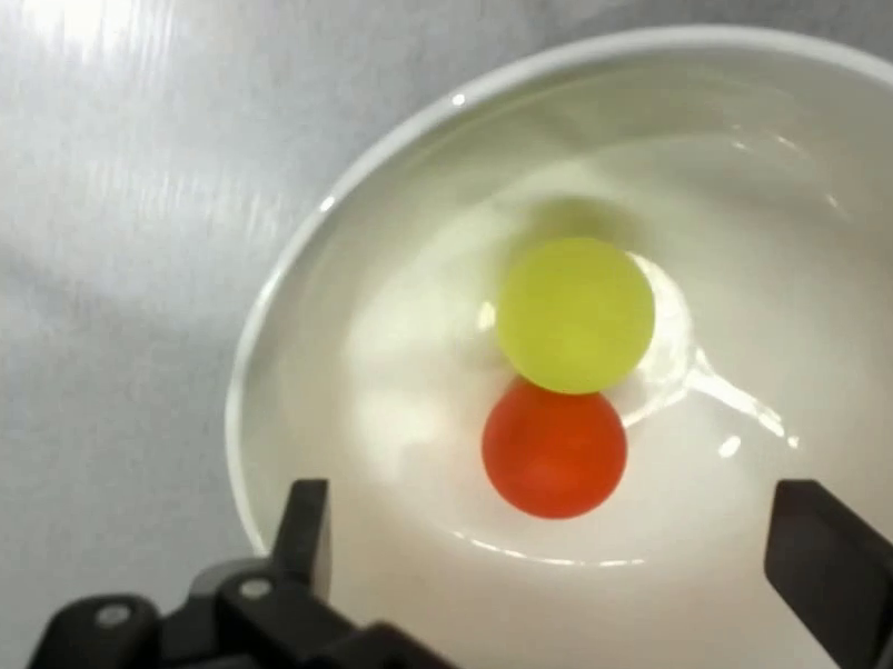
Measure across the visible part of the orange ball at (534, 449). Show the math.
Real size ≈ 3.8 cm
Opposite edges: (481, 441), (625, 465)
Apparent size = √((625 − 481)² + (465 − 441)²) = 146 px
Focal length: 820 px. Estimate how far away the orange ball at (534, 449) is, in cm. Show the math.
Depth = focal length × real size / apparent size = 820 × 3.8 / 146 = 21.3 cm
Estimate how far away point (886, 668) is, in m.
0.09
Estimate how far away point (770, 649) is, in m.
0.22
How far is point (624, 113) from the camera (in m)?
0.17
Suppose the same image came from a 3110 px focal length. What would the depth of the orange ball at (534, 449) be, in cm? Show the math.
Depth = focal length × real size / apparent size = 3110 × 3.8 / 146 = 80.9 cm
